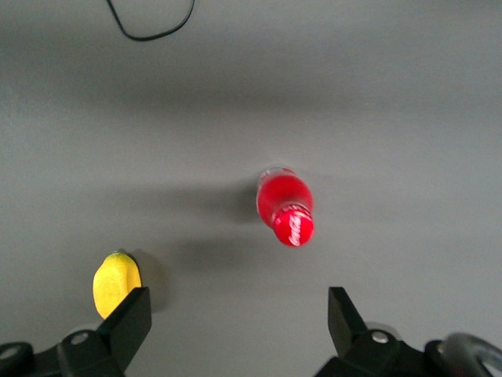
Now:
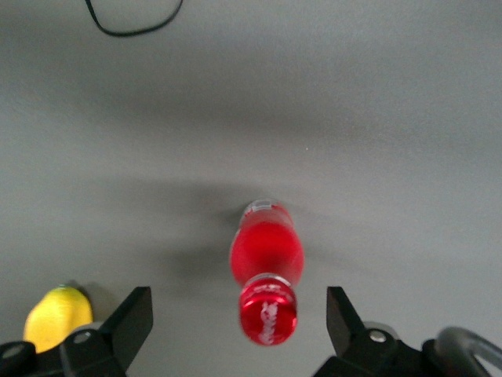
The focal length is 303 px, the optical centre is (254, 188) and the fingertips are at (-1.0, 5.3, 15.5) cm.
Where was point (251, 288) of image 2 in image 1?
[280, 210]
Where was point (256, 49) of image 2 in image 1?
[257, 41]
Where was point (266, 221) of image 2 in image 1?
[280, 175]
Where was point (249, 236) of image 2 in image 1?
[269, 186]
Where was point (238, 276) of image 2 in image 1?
[266, 212]
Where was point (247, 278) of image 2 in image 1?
[274, 208]
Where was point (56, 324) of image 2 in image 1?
[116, 281]
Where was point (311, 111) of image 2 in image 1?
[308, 89]
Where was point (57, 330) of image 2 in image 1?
[118, 285]
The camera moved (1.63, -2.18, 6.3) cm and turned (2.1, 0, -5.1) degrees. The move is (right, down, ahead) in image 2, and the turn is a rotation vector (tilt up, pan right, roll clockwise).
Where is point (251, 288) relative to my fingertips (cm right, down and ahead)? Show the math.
Match in image 1: (280, 210)
Lens distortion: small
With the camera's turn undone = (280, 210) rotated by (-2.1, 0, 5.1) degrees = (278, 223)
Parallax in y = 223 - 288 = -65 px
Pixels from centre = 223 - 188 = 35 px
Depth = (focal length × move down - pixels from centre × move ahead) / parallax = (303 × (-2.18) - 35 × 6.3) / (-65) = (-660.54 - 220.5) / (-65) = -881.04 / (-65) = 13.6 cm
Right of the camera = (x - centre x) × depth / focal length = (251 - 254) × 13.6 / 303 = -0.1 cm
Down from the camera = (y - centre y) × depth / focal length = (288 - 188) × 13.6 / 303 = 4.5 cm
From the fingertips = (right, down, depth) - fingertips = (-0.1, 4.5, 13.6) - (-1.0, 5.3, 15.5) = (0.9, -0.8, -1.9) cm
Between the fingers? maybe
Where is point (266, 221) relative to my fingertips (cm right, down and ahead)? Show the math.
Match in image 1: (280, 175)
Lens distortion: small
With the camera's turn undone = (280, 175) rotated by (-2.1, 0, 5.1) degrees = (281, 188)
Parallax in y = 188 - 221 = -33 px
Pixels from centre = 188 - 188 = 0 px
Depth = (focal length × move down - pixels from centre × move ahead) / parallax = (303 × (-2.18) - 0 × 6.3) / (-33) = (-660.54 - 0) / (-33) = -660.54 / (-33) = 20.0 cm
Right of the camera = (x - centre x) × depth / focal length = (266 - 254) × 20.0 / 303 = 0.8 cm
Down from the camera = (y - centre y) × depth / focal length = (221 - 188) × 20.0 / 303 = 2.2 cm
From the fingertips = (right, down, depth) - fingertips = (0.8, 2.2, 20.0) - (-1.0, 5.3, 15.5) = (1.8, -3.1, 4.5) cm
Between the fingers? no
